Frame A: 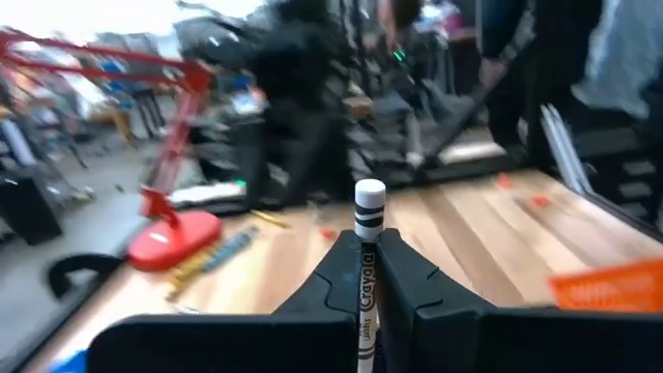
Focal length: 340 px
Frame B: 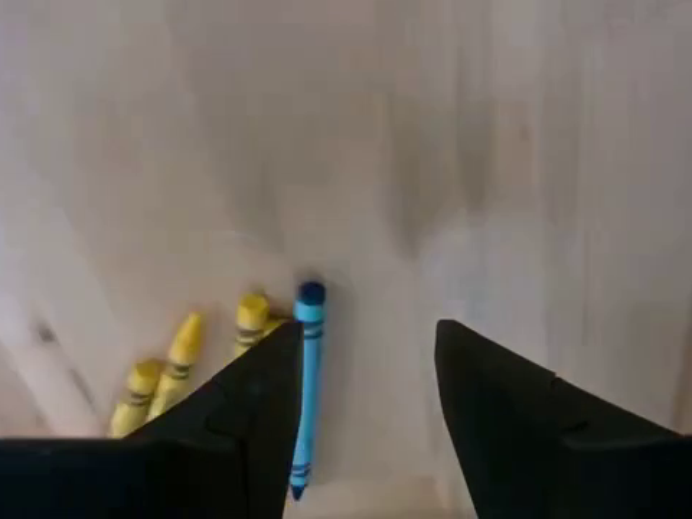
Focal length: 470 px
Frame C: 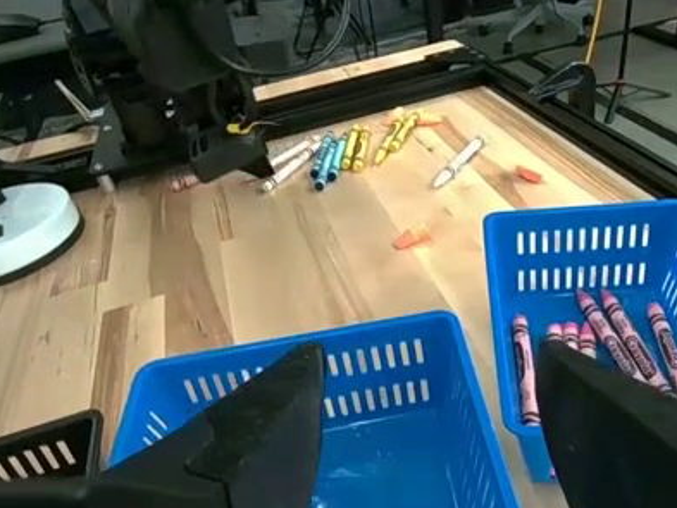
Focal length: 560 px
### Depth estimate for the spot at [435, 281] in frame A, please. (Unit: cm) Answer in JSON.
{"value_cm": 7.1}

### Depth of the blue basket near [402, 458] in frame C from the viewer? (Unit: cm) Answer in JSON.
{"value_cm": 26.5}

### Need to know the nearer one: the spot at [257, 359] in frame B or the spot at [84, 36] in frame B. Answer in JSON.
{"value": "spot at [257, 359] in frame B"}

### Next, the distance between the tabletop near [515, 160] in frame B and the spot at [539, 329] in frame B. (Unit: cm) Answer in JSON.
{"value_cm": 5.2}

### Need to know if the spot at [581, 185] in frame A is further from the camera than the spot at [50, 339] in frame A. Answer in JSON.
{"value": true}

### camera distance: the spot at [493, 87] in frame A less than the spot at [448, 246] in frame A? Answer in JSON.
{"value": false}

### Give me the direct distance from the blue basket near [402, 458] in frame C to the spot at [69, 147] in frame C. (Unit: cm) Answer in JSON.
{"value_cm": 57.4}

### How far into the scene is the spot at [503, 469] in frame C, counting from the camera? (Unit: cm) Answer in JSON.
{"value_cm": 19.0}

